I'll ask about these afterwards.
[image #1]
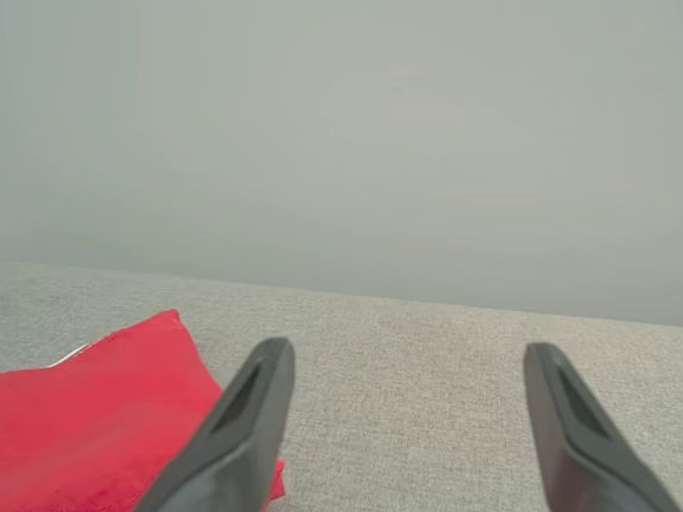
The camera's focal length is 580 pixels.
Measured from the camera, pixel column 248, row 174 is 68 cm away.
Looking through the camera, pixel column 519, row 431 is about 30 cm away.
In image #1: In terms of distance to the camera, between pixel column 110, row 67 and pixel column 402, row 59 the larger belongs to pixel column 110, row 67.
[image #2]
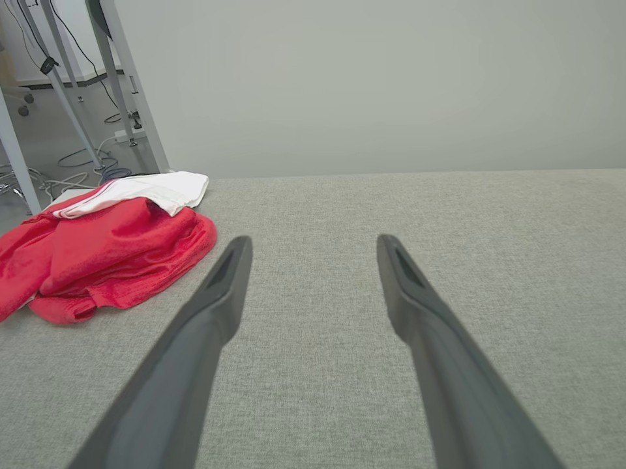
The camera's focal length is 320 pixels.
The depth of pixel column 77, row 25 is 225 cm.
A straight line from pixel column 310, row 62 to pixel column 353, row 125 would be 14 cm long.
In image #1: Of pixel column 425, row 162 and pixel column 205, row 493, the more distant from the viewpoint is pixel column 425, row 162.
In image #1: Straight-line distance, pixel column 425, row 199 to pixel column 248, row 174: 21 cm.
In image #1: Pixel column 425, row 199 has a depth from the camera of 63 cm.
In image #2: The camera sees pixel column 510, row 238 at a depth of 32 cm.
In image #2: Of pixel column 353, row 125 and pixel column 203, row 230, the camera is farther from pixel column 353, row 125.
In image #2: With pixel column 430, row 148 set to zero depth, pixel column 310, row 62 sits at -9 cm.
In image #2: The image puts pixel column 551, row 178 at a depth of 43 cm.
